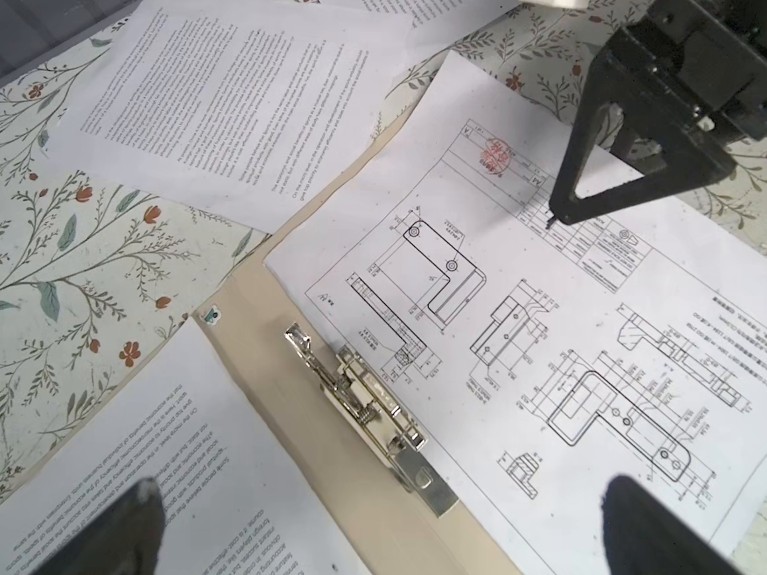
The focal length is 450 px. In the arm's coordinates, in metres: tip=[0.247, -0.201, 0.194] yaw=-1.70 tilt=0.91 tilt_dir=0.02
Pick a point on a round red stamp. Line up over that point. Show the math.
Round red stamp: at (497, 153)
Going straight down, the gripper lands at: (434, 482)
Offset right in the picture ~ 0.058 m
Offset up in the picture ~ 0.201 m
Picture right, in the arm's axes = (cos(yaw), sin(yaw)) = (cos(-1.70), sin(-1.70)) = (-0.129, -0.992)
Picture up, in the arm's axes = (-sin(yaw), cos(yaw)) = (0.992, -0.129)
Move = offset right * picture right + offset up * picture up = 0.058 * (-0.129, -0.992) + 0.201 * (0.992, -0.129) = (0.192, -0.083) m
Goal = tip + move = (0.247, -0.201) + (0.192, -0.083) = (0.439, -0.284) m
Length of the move = sqrt(0.192**2 + (-0.083)**2) = 0.209 m
Lined up to begin with (within 0.02 m)? 0.209 >= 0.02, so no
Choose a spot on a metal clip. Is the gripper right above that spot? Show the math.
Metal clip: at (356, 390)
Going straight down, the gripper lands at: (434, 482)
Offset right in the picture ~ -0.044 m
Offset up in the picture ~ 0.048 m
Picture right, in the arm's axes = (cos(yaw), sin(yaw)) = (cos(-1.70), sin(-1.70)) = (-0.129, -0.992)
Picture up, in the arm's axes = (-sin(yaw), cos(yaw)) = (0.992, -0.129)
Move = offset right * picture right + offset up * picture up = -0.044 * (-0.129, -0.992) + 0.048 * (0.992, -0.129) = (0.053, 0.037) m
Goal = tip + move = (0.247, -0.201) + (0.053, 0.037) = (0.300, -0.164) m
Length of the move = sqrt(0.053**2 + 0.037**2) = 0.065 m
Lined up (within 0.02 m)? 0.065 >= 0.02, so no
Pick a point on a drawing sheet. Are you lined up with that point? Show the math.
Drawing sheet: at (590, 351)
Going straight down, the gripper lands at: (434, 482)
Offset right in the picture ~ 0.096 m
Offset up in the picture ~ 0.065 m
Picture right, in the arm's axes = (cos(yaw), sin(yaw)) = (cos(-1.70), sin(-1.70)) = (-0.129, -0.992)
Picture up, in the arm's axes = (-sin(yaw), cos(yaw)) = (0.992, -0.129)
Move = offset right * picture right + offset up * picture up = 0.096 * (-0.129, -0.992) + 0.065 * (0.992, -0.129) = (0.052, -0.104) m
Goal = tip + move = (0.247, -0.201) + (0.052, -0.104) = (0.299, -0.305) m
Length of the move = sqrt(0.052**2 + (-0.104)**2) = 0.116 m
Lined up (within 0.02 m)? 0.116 >= 0.02, so no
